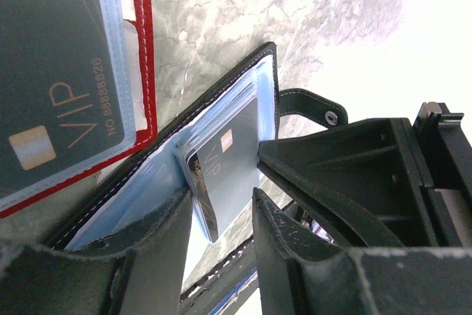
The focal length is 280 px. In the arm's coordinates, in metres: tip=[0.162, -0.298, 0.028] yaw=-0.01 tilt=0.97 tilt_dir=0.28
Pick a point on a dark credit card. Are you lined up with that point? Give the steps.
Dark credit card: at (223, 162)
Where the gripper would land if lowered vertically: (209, 186)
Error right in the picture: about 0.012 m
Error up in the picture: about 0.009 m
Picture right, in the arm's axes = (cos(yaw), sin(yaw)) = (cos(-0.01), sin(-0.01)) = (1.000, -0.010)
Picture up, in the arm's axes = (-sin(yaw), cos(yaw)) = (0.010, 1.000)
Move = error right * picture right + error up * picture up = 0.012 * (1.000, -0.010) + 0.009 * (0.010, 1.000) = (0.012, 0.009) m
Target = tip + move = (0.162, -0.298) + (0.012, 0.009) = (0.174, -0.289) m
Distance to move = sqrt(0.012^2 + 0.009^2) = 0.015 m
Lined up (within 0.02 m)? 0.015 < 0.02, so yes
